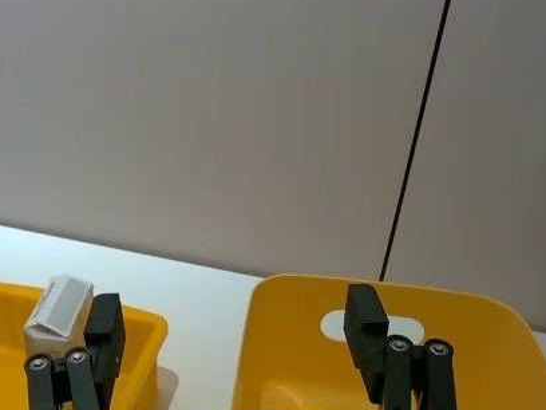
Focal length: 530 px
If you measured from the camera, would point (x=446, y=11) or point (x=281, y=164) be closer? Answer in JSON. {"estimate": "point (x=446, y=11)"}
For this image, determine the depth of point (x=390, y=24). Report lengths in m. Answer in JSON. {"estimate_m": 0.460}
Range to point (x=154, y=125), in m? Answer in JSON. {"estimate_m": 0.540}
Is point (x=74, y=320) nearer than 0.8 meters to the camera or not? Answer in JSON. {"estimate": true}
